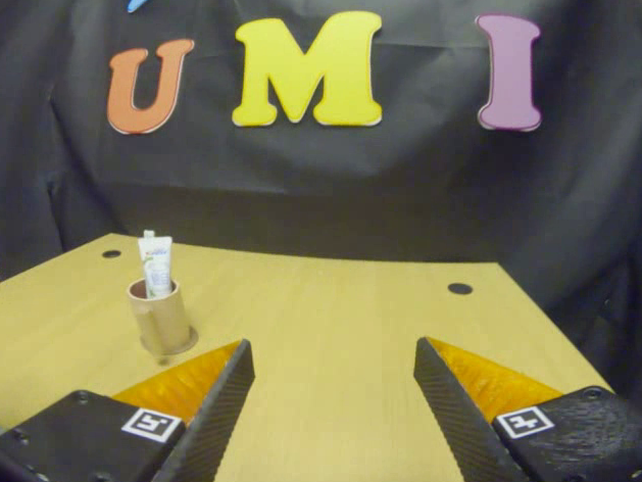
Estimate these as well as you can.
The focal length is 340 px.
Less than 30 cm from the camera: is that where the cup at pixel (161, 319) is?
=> no
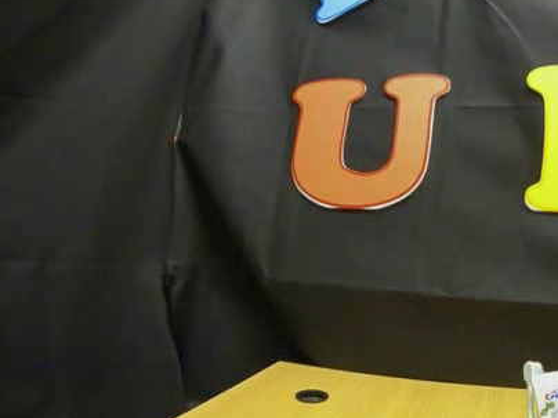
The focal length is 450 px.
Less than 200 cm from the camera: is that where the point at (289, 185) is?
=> yes
